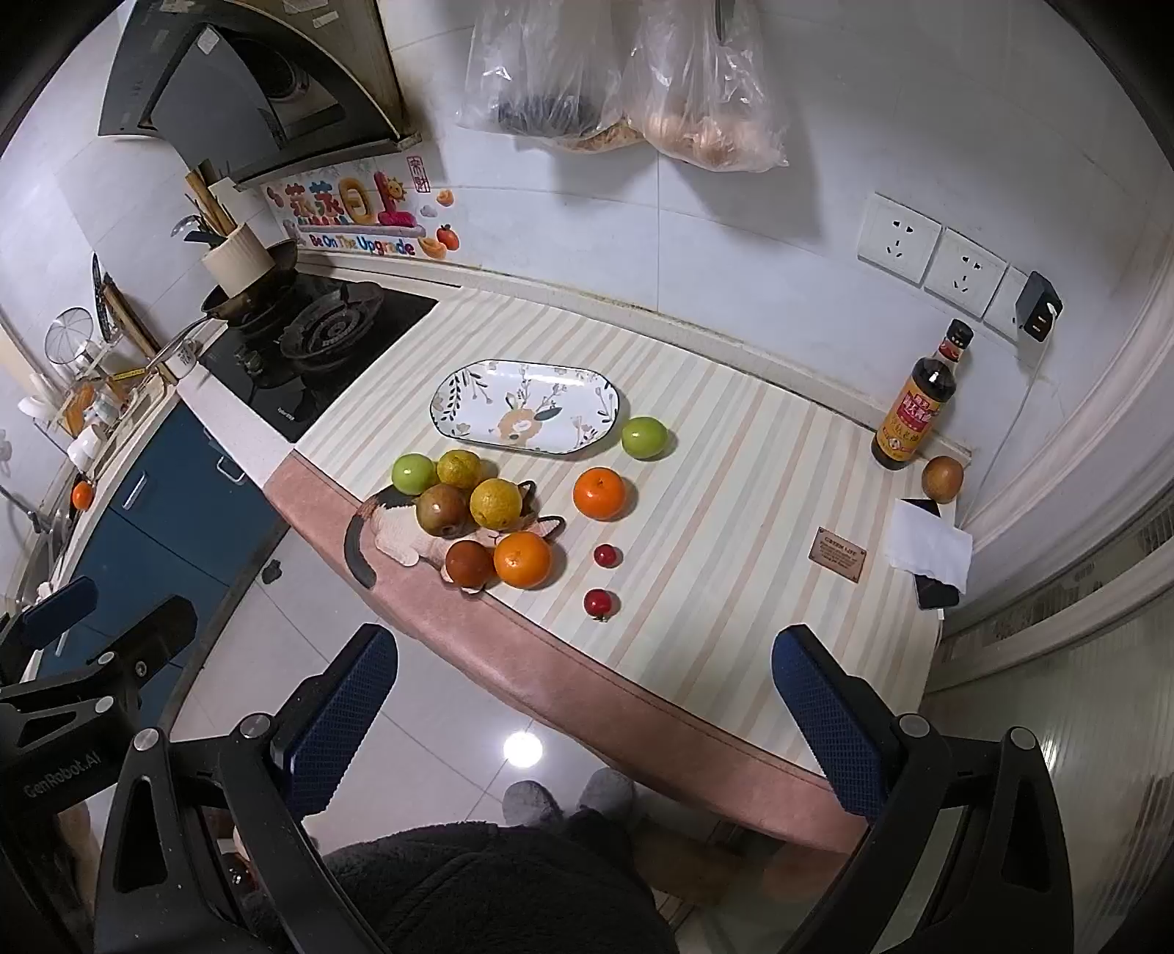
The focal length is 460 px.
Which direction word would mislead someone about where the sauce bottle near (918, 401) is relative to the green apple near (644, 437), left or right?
left
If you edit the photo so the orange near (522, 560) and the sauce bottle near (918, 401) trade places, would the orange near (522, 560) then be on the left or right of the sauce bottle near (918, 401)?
right
